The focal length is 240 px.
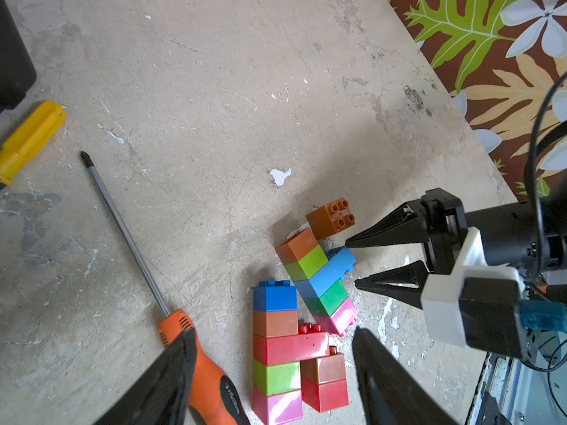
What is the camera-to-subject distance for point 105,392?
169 mm

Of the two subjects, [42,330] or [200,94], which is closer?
[42,330]

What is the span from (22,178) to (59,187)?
24mm

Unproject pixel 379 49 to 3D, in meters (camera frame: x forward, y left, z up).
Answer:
(0.488, -0.196, 0.315)

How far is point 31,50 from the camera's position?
20.5 centimetres

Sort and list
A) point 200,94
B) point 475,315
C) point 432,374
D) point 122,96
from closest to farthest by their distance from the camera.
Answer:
point 475,315
point 122,96
point 200,94
point 432,374

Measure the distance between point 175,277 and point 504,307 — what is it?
0.226 m

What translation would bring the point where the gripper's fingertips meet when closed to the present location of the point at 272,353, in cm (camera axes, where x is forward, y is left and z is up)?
(10.1, 0.7, -6.0)

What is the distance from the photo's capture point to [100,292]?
18.2cm

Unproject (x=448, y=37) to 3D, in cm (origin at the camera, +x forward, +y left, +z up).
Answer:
(59.0, -40.6, 40.6)

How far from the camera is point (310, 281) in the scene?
232 millimetres

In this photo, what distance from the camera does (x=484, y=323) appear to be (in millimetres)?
134

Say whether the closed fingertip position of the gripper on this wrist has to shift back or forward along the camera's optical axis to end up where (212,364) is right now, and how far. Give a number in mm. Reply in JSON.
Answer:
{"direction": "forward", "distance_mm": 89}

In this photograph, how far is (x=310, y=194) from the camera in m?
0.302

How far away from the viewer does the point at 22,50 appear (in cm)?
17.0

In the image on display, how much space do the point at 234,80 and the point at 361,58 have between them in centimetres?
28.0

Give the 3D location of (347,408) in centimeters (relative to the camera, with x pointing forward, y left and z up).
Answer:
(24.8, -6.5, -18.7)

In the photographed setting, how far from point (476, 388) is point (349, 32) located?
585mm

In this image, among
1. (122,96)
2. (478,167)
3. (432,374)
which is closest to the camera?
(122,96)

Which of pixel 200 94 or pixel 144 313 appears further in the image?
pixel 200 94

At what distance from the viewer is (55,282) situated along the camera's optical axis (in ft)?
0.564

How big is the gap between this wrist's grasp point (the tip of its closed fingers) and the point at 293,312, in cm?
12.5

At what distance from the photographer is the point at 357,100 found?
40.4 centimetres

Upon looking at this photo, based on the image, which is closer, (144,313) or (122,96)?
(144,313)

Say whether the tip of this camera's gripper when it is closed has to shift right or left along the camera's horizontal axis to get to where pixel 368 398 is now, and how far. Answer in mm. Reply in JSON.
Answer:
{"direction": "right", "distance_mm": 32}

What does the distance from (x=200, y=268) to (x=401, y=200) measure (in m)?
0.315

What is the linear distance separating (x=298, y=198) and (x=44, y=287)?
0.778 ft
